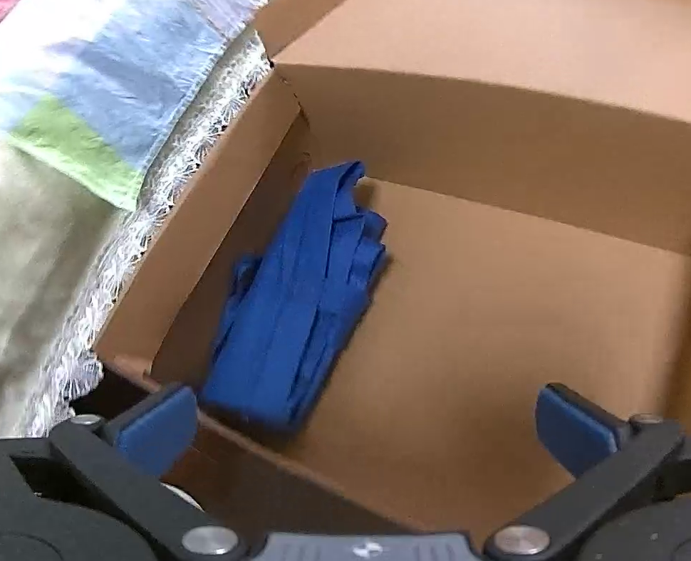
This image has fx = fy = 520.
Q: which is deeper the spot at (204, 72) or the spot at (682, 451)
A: the spot at (204, 72)
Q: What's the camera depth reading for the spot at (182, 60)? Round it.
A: 0.32m
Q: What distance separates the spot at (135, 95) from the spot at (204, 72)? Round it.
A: 0.05m
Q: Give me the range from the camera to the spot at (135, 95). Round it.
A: 0.30m
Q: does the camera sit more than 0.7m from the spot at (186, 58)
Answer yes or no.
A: no
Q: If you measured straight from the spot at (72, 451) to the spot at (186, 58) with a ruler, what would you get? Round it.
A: 0.31m
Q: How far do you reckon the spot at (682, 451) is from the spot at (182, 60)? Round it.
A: 0.35m
